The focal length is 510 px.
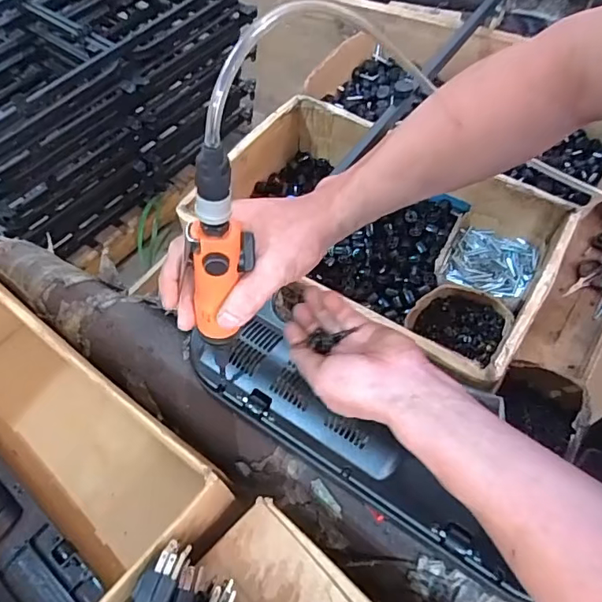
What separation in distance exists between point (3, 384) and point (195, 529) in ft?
1.739

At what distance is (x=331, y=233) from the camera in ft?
1.358

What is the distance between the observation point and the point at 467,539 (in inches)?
18.49

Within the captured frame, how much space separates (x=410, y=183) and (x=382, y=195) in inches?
1.05

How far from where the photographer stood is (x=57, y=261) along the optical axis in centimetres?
73.4

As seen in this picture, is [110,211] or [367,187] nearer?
[367,187]

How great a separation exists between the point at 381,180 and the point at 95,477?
60.7cm

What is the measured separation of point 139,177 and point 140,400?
131.0 centimetres

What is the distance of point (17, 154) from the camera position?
1.344 metres

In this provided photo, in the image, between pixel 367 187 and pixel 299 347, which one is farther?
pixel 299 347

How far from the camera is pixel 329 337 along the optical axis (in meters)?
0.498

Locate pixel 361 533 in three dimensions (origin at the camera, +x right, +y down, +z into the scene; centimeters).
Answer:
(6.3, 24.3, 52.9)

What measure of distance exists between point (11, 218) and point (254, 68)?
3.218 ft

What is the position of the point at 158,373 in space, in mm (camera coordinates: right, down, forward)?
(-174, 88, 621)

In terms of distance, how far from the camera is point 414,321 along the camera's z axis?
0.786 meters

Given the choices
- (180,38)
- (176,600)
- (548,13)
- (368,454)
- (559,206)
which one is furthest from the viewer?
(180,38)

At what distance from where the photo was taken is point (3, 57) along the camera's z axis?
168.5cm

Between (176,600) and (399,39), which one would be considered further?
(399,39)

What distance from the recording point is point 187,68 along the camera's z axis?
1699 millimetres

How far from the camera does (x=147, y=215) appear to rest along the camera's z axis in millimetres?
1787

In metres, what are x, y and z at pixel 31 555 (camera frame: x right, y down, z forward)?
(-0.354, 0.335, 0.666)

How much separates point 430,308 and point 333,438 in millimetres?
371

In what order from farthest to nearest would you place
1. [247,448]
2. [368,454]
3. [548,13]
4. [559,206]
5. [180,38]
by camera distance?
[180,38] > [548,13] > [559,206] > [247,448] > [368,454]
